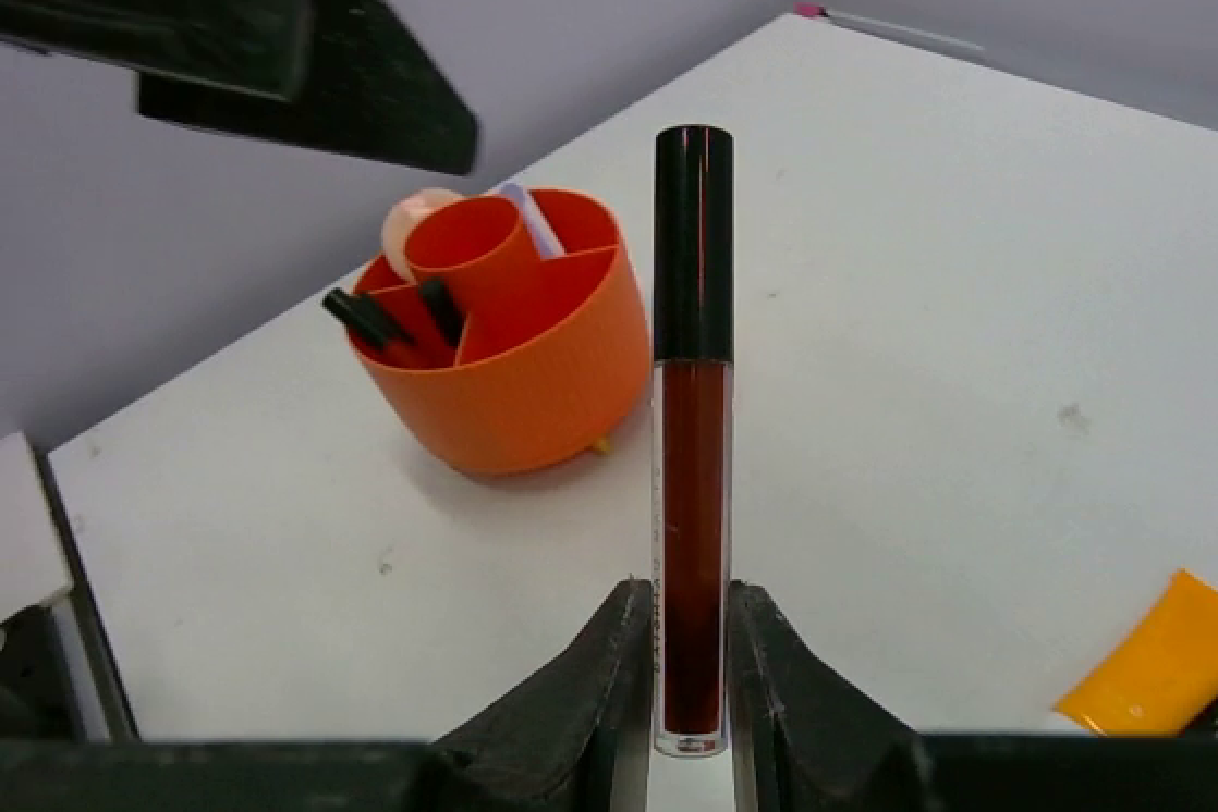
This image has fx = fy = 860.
(1) If the pale pink puff rolls and bumps the dark red lip gloss tube, does the dark red lip gloss tube get pushed right or left as the camera sees it?
Solution: right
(2) Shifting the pale pink puff which way, left or right in the camera view, would widen the horizontal gap between it and the dark red lip gloss tube?
Solution: left
(3) Suppose the photo is turned upside down. Does the dark red lip gloss tube end up nearer the top than the pale pink puff?
Solution: yes
